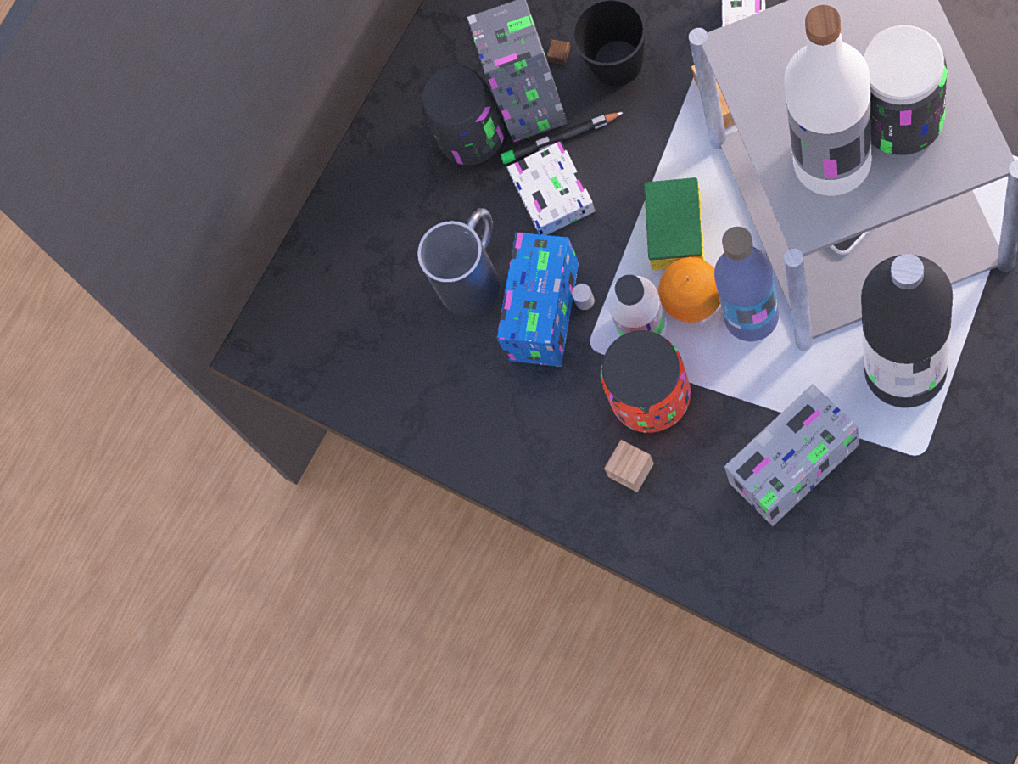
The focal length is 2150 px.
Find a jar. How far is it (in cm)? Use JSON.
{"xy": [905, 89], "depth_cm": 197.7}
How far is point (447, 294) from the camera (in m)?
2.344
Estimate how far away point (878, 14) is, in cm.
214.5
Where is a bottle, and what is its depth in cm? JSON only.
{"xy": [906, 329], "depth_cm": 206.5}
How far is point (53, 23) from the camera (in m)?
1.987
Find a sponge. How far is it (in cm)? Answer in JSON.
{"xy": [674, 221], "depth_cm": 235.9}
